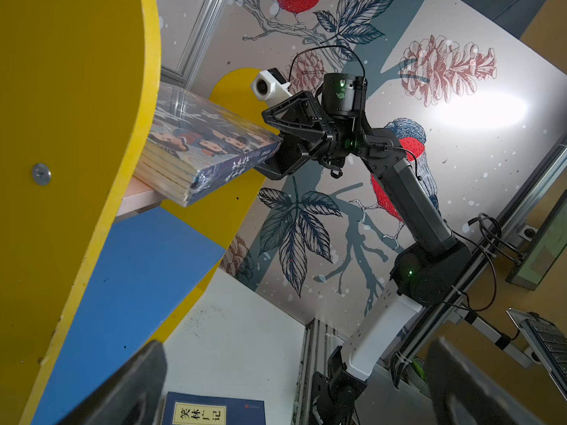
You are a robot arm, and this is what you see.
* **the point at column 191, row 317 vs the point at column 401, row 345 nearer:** the point at column 191, row 317
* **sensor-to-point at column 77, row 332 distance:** 36 cm
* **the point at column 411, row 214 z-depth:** 45 cm
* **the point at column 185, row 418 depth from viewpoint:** 47 cm
